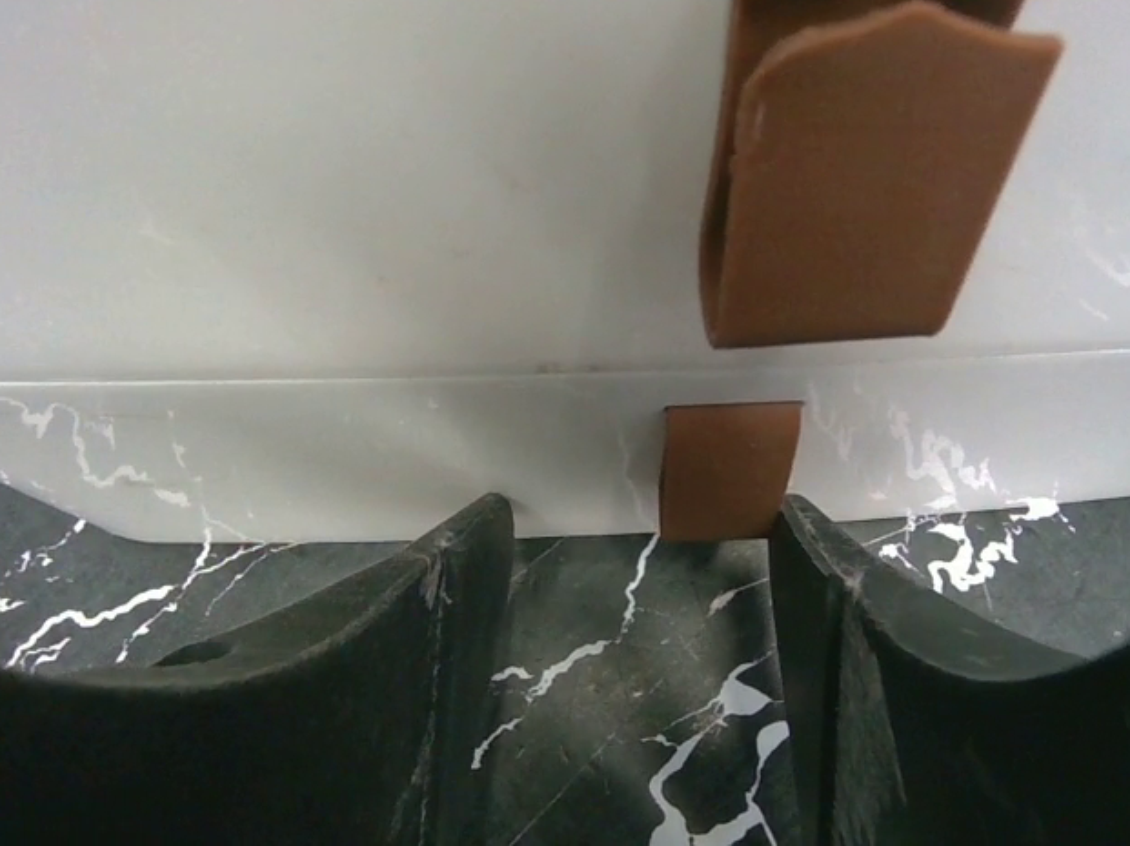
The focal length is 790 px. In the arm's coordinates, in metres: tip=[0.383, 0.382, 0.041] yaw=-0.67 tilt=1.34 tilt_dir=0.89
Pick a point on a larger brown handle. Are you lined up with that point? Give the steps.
Larger brown handle: pixel (859, 155)
Spot straight below the gripper: (634, 510)
Error right in the picture ≈ 0.017 m
Error up in the picture ≈ -0.007 m (as if seen from straight overhead; perspective puts the point's pixel above the landing spot)
Picture right, in the arm's axes = (cos(yaw), sin(yaw)) = (cos(-0.67), sin(-0.67)) = (0.784, -0.621)
Picture up, in the arm's axes = (-sin(yaw), cos(yaw)) = (0.621, 0.784)
Move = error right * picture right + error up * picture up = 0.017 * (0.784, -0.621) + (-0.007) * (0.621, 0.784) = (0.009, -0.016) m
Target = tip + move = (0.383, 0.382) + (0.009, -0.016) = (0.392, 0.366) m
Distance to move = sqrt(0.009^2 + (-0.016)^2) = 0.018 m
Lined up (within 0.02 m)? 0.018 < 0.02, so yes
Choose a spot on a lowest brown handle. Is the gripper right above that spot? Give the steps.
Lowest brown handle: pixel (730, 470)
Spot straight below the gripper: (634, 510)
Error right in the picture ≈ 0.015 m
Error up in the picture ≈ -0.003 m
Picture right, in the arm's axes = (cos(yaw), sin(yaw)) = (cos(-0.67), sin(-0.67)) = (0.784, -0.621)
Picture up, in the arm's axes = (-sin(yaw), cos(yaw)) = (0.621, 0.784)
Move = error right * picture right + error up * picture up = 0.015 * (0.784, -0.621) + (-0.003) * (0.621, 0.784) = (0.010, -0.012) m
Target = tip + move = (0.383, 0.382) + (0.010, -0.012) = (0.393, 0.370) m
Distance to move = sqrt(0.010^2 + (-0.012)^2) = 0.016 m
Lined up (within 0.02 m)? 0.016 < 0.02, so yes
